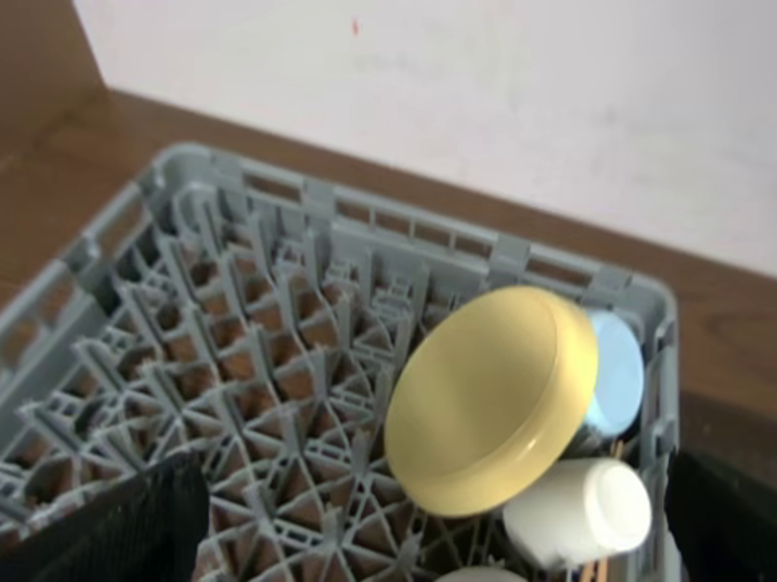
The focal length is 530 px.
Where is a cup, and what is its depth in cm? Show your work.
Position in the image: (577, 518)
Opposite edges: (506, 531), (647, 491)
Size in the image = sqrt((647 - 506)**2 + (531 - 491)**2) = 147 px
Physical size ~ 10.3 cm
Distance from the camera = focal length * physical size / size in the image = 530 * 10.3 / 147 = 37.1 cm
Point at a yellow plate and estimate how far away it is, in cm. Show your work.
Position in the image: (494, 390)
Opposite edges: (413, 498), (566, 301)
Size in the image = sqrt((566 - 413)**2 + (498 - 301)**2) = 249 px
Physical size ~ 16.9 cm
Distance from the camera = focal length * physical size / size in the image = 530 * 16.9 / 249 = 36.0 cm
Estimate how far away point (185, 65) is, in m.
0.639
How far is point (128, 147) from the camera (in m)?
0.631
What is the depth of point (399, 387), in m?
0.432
